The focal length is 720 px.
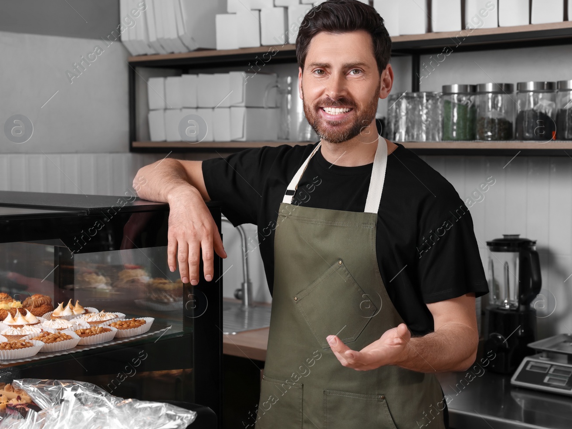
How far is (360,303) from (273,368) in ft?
0.82

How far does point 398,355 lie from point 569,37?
149cm

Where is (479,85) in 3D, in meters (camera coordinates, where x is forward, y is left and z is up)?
(2.30, -0.62, 0.41)

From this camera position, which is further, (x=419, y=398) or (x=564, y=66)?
(x=564, y=66)

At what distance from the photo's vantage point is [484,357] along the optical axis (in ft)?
7.72

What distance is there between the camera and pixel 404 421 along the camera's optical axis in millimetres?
1462

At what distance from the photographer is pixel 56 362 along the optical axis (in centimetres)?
109

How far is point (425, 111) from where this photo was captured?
7.96 feet

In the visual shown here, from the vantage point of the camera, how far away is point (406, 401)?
57.9 inches

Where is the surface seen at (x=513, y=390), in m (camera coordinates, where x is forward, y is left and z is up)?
(2.17, -0.69, -0.53)

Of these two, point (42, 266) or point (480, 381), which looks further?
point (480, 381)

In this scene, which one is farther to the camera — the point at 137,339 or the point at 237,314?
the point at 237,314

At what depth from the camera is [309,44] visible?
157 cm

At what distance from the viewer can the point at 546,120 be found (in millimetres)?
2193

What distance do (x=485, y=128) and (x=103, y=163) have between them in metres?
1.61

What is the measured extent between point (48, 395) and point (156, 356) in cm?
24

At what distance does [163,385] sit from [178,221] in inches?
11.2

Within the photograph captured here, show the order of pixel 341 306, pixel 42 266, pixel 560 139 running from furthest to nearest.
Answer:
1. pixel 560 139
2. pixel 341 306
3. pixel 42 266

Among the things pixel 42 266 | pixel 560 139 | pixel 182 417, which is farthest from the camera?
pixel 560 139

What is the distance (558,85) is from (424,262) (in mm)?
1065

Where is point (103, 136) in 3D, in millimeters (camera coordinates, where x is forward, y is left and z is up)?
(3102, 789, 336)

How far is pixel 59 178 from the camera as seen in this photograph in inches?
112

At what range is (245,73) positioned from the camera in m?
2.91
